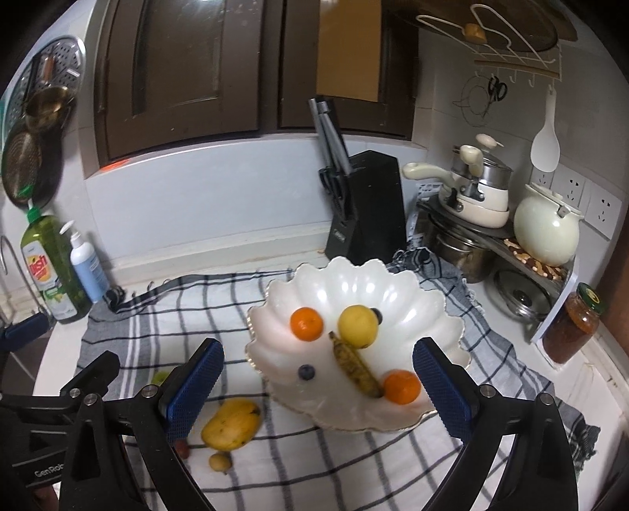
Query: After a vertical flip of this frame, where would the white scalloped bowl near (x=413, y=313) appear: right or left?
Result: right
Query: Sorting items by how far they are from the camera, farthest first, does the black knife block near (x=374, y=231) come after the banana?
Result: no
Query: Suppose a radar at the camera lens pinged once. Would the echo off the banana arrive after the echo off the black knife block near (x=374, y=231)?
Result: no
